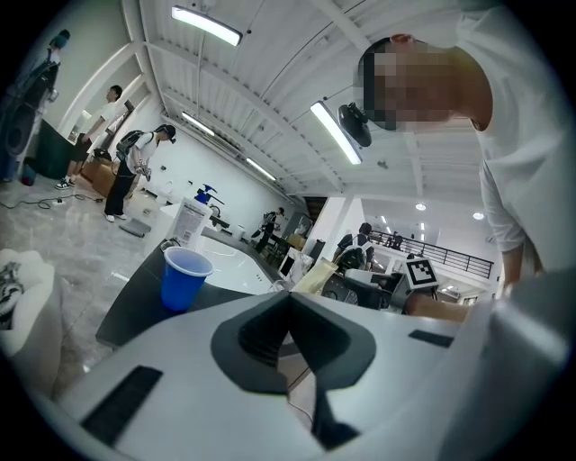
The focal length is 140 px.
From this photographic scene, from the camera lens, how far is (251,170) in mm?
4358

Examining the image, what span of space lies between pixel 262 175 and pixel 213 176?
163.8 centimetres

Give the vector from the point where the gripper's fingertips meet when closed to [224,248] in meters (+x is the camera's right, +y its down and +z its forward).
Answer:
(-0.332, 0.047, 0.540)

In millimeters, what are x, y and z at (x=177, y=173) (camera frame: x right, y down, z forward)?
(-3482, -1732, 3418)

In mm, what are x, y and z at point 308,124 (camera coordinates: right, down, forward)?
(365, -1925, 2158)

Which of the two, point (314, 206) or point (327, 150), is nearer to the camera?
point (327, 150)

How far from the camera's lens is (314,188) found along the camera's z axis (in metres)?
4.40

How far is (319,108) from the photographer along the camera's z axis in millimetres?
1418

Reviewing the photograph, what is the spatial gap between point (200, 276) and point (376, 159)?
293.5 centimetres

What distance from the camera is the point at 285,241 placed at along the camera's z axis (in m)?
3.72

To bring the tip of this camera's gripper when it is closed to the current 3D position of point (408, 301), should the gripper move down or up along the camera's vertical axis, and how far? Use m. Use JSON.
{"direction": "down", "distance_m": 0.081}

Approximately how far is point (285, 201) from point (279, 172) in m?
1.14

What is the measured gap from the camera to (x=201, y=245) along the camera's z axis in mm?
530

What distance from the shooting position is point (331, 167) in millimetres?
3059

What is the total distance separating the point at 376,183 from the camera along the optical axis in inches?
106.19

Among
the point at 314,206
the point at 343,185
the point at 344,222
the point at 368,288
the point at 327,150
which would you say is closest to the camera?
the point at 368,288

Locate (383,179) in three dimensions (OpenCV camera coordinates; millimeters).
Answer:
(2030, -1039, 2469)

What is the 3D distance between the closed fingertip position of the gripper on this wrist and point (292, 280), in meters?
2.94

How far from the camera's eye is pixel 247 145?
11.769 feet

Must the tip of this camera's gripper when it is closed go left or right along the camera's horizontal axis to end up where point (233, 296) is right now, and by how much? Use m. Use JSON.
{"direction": "left", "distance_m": 0.138}

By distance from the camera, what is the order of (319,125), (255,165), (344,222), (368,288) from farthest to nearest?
(255,165) > (344,222) > (319,125) > (368,288)

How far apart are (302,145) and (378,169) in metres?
1.63

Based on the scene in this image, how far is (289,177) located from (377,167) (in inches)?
116.42

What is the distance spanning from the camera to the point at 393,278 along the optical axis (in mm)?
240

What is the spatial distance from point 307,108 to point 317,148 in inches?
37.34

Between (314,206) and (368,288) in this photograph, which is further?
(314,206)

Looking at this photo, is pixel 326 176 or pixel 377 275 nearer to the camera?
pixel 377 275
